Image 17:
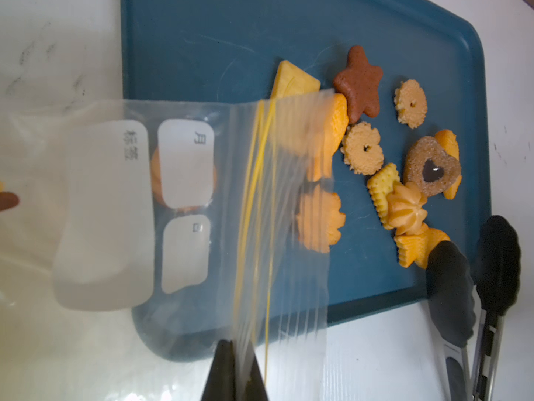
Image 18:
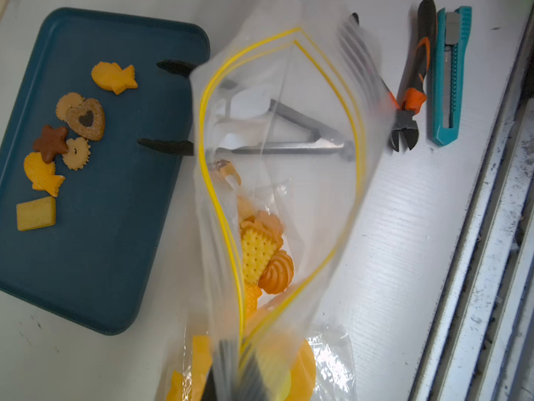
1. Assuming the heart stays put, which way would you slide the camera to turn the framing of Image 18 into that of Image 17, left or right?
left
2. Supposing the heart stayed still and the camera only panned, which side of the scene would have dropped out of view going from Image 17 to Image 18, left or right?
left
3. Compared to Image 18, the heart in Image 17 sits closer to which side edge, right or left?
right
